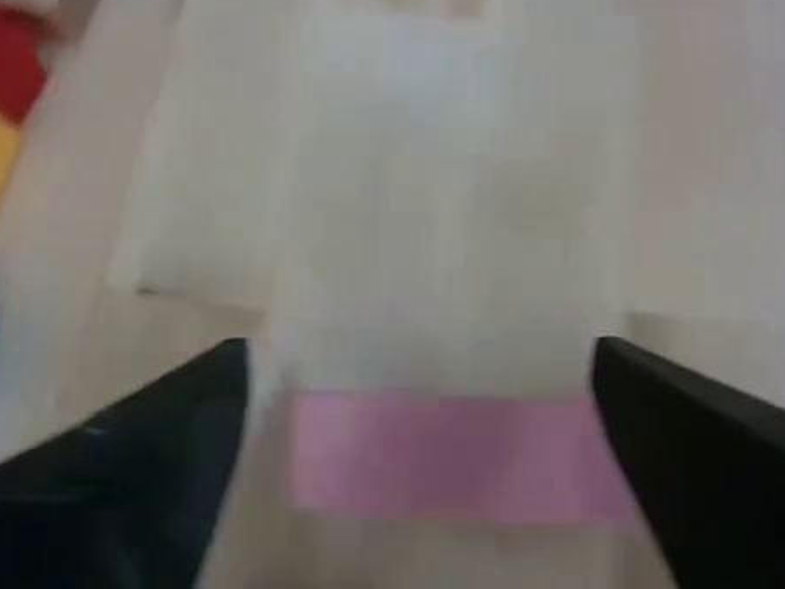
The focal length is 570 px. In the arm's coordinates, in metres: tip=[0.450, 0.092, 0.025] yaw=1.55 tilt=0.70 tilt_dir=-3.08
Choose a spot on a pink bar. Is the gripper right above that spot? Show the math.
Pink bar: at (457, 458)
Spot straight below the gripper: (433, 389)
Gap right in the image ≈ 0.005 m
Gap up in the image ≈ -0.016 m
Image right, in the arm's axes = (cos(yaw), sin(yaw)) = (cos(1.55), sin(1.55)) = (0.021, 1.000)
Image up, in the arm's axes = (-sin(yaw), cos(yaw)) = (-1.000, 0.021)
Move = gap right × image right + gap up × image up = 0.005 × (0.021, 1.000) + (-0.016) × (-1.000, 0.021) = (0.016, 0.005) m
Target = tip + move = (0.450, 0.092) + (0.016, 0.005) = (0.466, 0.097) m
Distance to move = √(0.016² + 0.005²) = 0.017 m
Lined up (within 0.02 m)? 0.017 < 0.02, so yes
